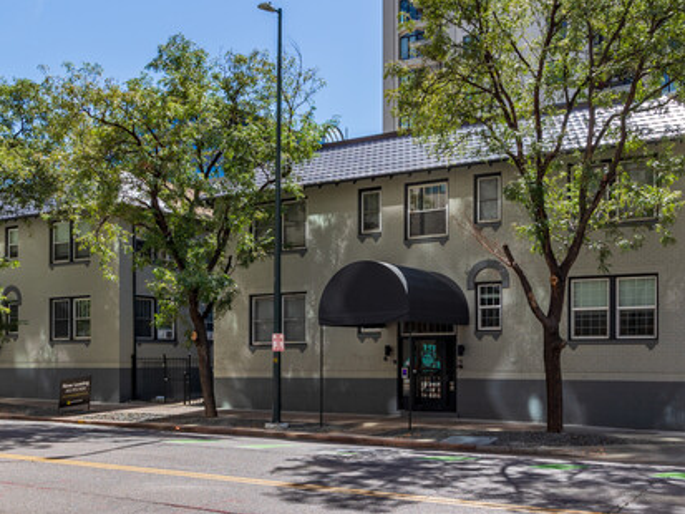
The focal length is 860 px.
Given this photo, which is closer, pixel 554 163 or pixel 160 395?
pixel 554 163

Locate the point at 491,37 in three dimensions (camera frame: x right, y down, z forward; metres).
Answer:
(2.98, -4.40, 17.18)

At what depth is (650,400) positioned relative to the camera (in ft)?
64.9

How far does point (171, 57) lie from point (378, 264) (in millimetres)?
7523

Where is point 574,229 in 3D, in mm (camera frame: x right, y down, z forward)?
(4834, -571, 17943)

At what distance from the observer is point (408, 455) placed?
16.0m

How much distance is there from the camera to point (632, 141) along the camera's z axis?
17106mm

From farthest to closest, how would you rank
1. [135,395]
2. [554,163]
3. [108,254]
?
[135,395], [108,254], [554,163]

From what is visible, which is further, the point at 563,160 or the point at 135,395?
the point at 135,395

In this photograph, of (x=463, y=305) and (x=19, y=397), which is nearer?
(x=463, y=305)

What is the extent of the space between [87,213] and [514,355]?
12223mm

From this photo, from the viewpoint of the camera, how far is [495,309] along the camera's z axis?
72.2 ft

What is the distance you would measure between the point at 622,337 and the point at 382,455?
24.7 ft

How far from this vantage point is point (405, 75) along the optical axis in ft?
59.8

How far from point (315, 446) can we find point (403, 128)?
7.43 metres

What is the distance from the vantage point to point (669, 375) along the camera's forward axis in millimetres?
19659

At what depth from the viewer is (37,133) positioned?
2905cm

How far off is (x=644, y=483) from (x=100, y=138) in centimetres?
1544

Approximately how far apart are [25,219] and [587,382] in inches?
743

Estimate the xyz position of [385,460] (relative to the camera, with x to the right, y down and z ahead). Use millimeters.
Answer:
(756, 3573, 15106)

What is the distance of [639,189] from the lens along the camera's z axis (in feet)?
53.8

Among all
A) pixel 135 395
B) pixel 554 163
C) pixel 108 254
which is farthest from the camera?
pixel 135 395

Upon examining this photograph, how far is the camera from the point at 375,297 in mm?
20324
